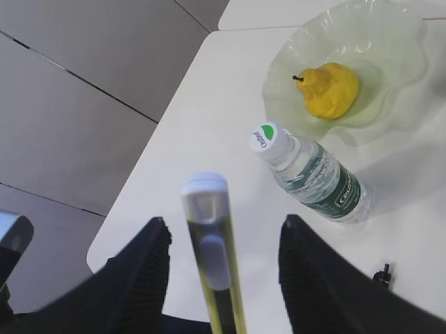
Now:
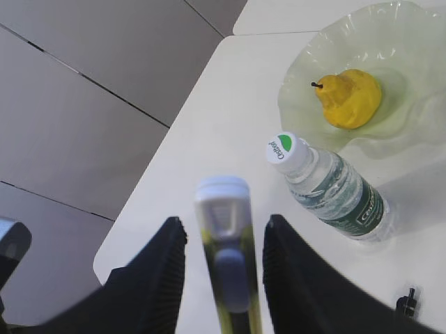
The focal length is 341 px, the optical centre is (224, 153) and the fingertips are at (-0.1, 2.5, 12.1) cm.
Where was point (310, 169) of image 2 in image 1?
[292, 157]
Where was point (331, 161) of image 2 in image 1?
[311, 149]
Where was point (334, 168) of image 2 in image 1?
[314, 156]
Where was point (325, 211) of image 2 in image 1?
[307, 196]
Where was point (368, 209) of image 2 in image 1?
[346, 193]
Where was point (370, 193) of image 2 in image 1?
[347, 177]
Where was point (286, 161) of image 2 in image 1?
[268, 149]
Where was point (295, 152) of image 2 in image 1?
[276, 140]
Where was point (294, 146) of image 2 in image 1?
[276, 135]
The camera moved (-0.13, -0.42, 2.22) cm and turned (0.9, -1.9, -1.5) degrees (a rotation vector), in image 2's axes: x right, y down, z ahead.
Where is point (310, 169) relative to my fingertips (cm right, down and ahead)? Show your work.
In image 1: (292, 157)
Lens distortion: small
Without the rotation = (292, 157) rotated by (-0.9, 1.9, 1.5) degrees = (304, 164)
Parallax in x = 304 - 310 = -6 px, too small to triangulate
Depth ≈ 29.1 cm
Right of the camera = (x - centre x) · depth / focal length = (310 - 224) · 29.1 / 341 = 7.3 cm
Down from the camera = (y - centre y) · depth / focal length = (169 - 153) · 29.1 / 341 = 1.4 cm
From the fingertips = (right, down, depth) - fingertips = (7.3, 1.4, 29.1) - (-0.1, 2.5, 12.1) = (7.4, -1.1, 17.0) cm
Would closing now pinch that exact spot? no
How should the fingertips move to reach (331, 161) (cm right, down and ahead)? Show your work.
In image 1: (311, 149)
Lens distortion: small
Without the rotation = (311, 149) rotated by (-0.9, 1.9, 1.5) degrees = (323, 157)
Parallax in x = 323 - 331 = -8 px, too small to triangulate
Depth ≈ 30.2 cm
Right of the camera = (x - centre x) · depth / focal length = (331 - 224) · 30.2 / 341 = 9.5 cm
Down from the camera = (y - centre y) · depth / focal length = (161 - 153) · 30.2 / 341 = 0.7 cm
From the fingertips = (right, down, depth) - fingertips = (9.5, 0.7, 30.2) - (-0.1, 2.5, 12.1) = (9.6, -1.8, 18.1) cm
Would closing now pinch that exact spot? no
